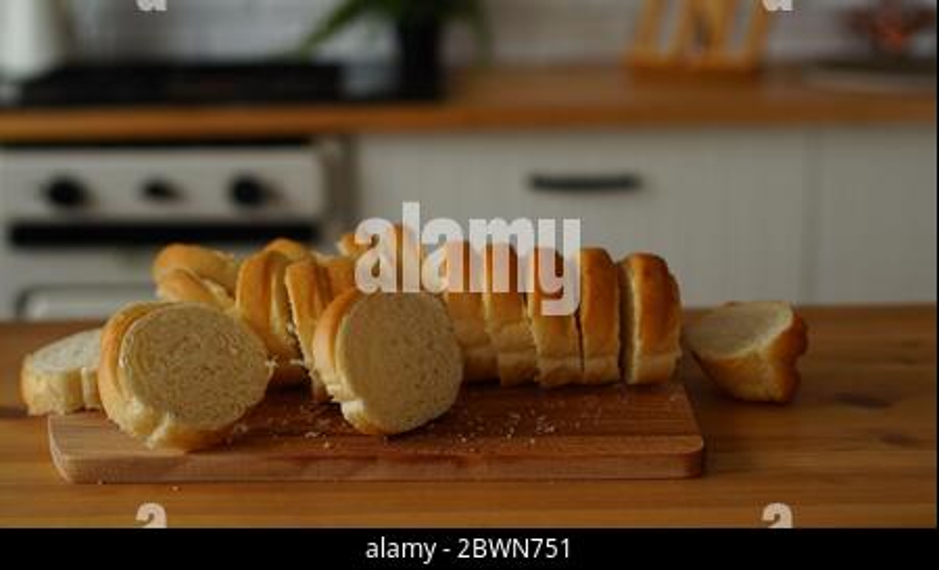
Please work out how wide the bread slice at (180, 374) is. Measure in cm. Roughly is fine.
9 centimetres
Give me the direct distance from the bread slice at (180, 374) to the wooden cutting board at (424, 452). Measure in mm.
154 millimetres
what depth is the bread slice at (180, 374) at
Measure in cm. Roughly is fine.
137 centimetres
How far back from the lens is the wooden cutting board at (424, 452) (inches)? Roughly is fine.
53 inches
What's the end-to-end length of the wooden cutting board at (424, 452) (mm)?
384 millimetres
